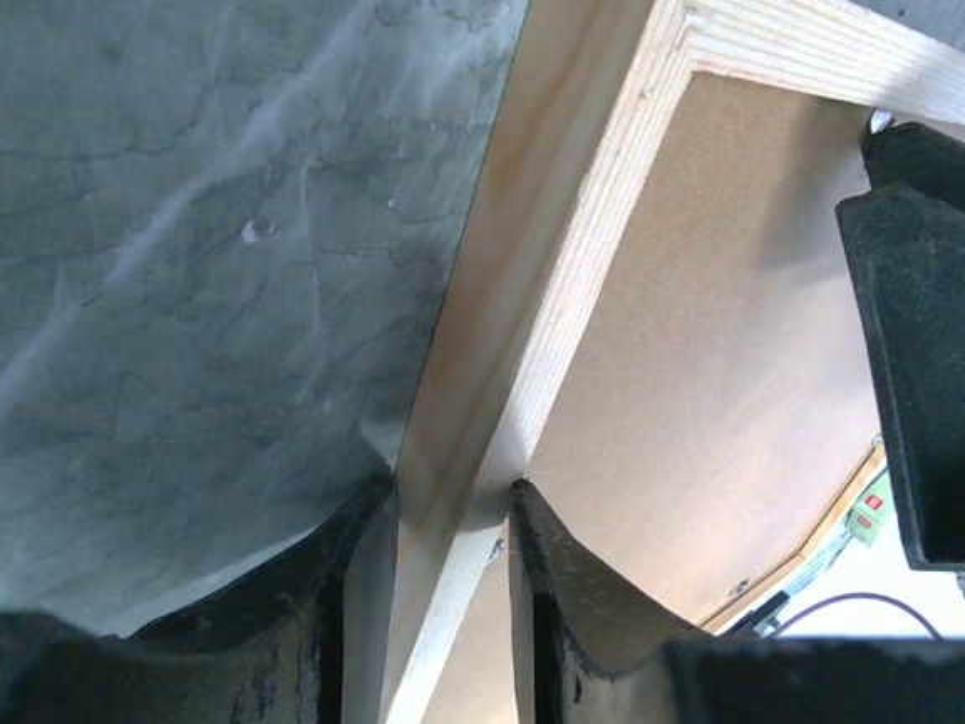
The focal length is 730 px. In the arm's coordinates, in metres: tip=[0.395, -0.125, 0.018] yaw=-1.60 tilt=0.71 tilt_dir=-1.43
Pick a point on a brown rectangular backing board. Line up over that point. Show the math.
Brown rectangular backing board: pixel (711, 426)
Going straight down, the gripper lands at: (450, 491)
Gap right in the picture ~ 0.106 m
Gap up in the picture ~ -0.052 m, ignoring height (the point only appears above the landing spot because of the viewpoint)
Picture right, in the arm's axes = (cos(yaw), sin(yaw)) = (cos(-1.60), sin(-1.60)) = (-0.029, -1.000)
Picture up, in the arm's axes = (-sin(yaw), cos(yaw)) = (1.000, -0.029)
Move = gap right * picture right + gap up * picture up = 0.106 * (-0.029, -1.000) + (-0.052) * (1.000, -0.029) = (-0.055, -0.104) m
Goal = tip + move = (0.395, -0.125) + (-0.055, -0.104) = (0.340, -0.229) m
Distance to move = sqrt((-0.055)**2 + (-0.104)**2) = 0.118 m
Lined up to begin with (within 0.02 m)? 0.118 >= 0.02, so no
